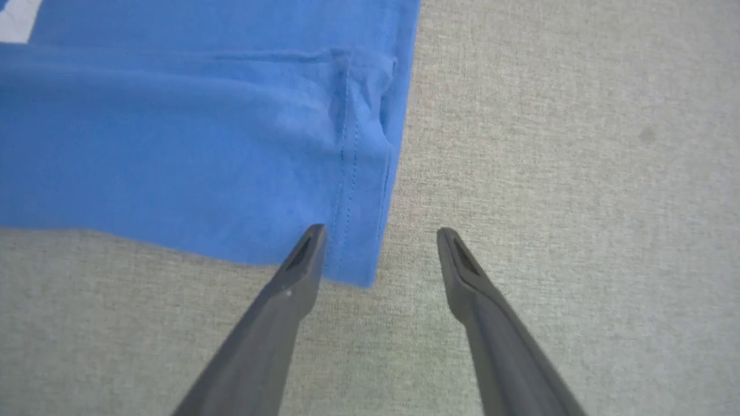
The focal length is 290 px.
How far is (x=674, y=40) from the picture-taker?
0.493 ft

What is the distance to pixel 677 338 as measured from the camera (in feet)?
0.434

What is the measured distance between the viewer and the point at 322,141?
0.383 feet

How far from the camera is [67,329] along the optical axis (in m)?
0.111

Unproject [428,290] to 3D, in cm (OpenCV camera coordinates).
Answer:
(2.4, 3.6, 12.1)

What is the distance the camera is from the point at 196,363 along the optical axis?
113 mm

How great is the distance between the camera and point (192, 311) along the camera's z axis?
115mm

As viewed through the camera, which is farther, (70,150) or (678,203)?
(678,203)

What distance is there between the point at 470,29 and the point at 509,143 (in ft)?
0.195

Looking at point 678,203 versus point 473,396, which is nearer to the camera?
point 473,396

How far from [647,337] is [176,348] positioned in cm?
21.2

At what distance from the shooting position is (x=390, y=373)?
0.116m

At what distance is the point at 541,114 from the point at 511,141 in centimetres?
2.2

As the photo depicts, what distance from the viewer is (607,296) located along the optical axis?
0.425 ft

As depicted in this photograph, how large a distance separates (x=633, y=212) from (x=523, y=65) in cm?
8.9

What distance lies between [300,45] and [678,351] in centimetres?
23.1

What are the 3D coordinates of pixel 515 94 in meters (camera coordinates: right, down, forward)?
(0.069, -0.053, 0.134)

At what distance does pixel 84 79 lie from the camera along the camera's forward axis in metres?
0.112

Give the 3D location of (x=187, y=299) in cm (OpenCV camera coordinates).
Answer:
(-7.5, 3.8, 11.5)

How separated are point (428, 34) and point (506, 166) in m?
0.072

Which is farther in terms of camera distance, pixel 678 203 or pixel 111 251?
pixel 678 203
